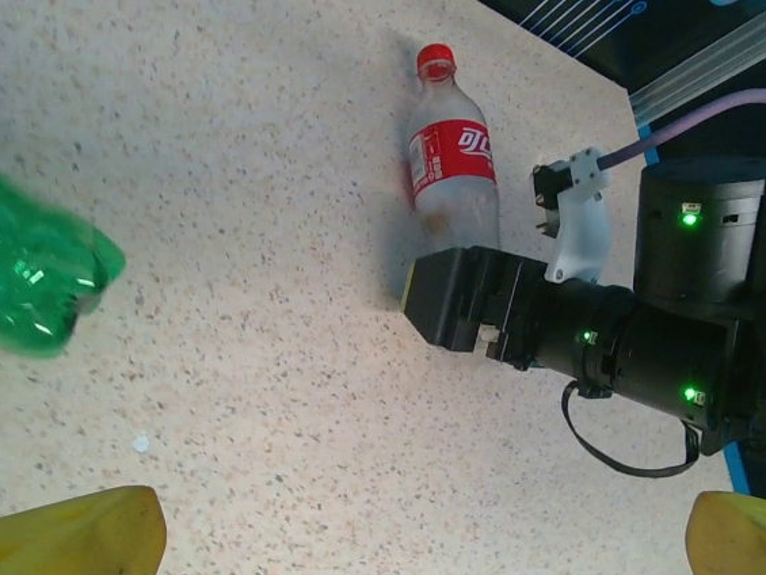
Operator: Looking at the gripper, is the green bottle off to its left or its right?
Robot: left
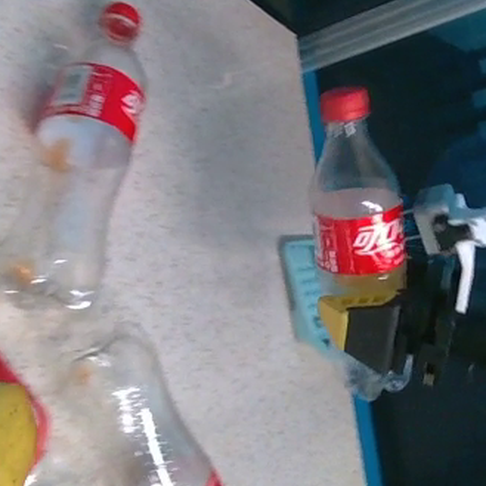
Operator: Looking at the gripper, is the bottle at <87, 127> off to its left or its right?
Robot: left
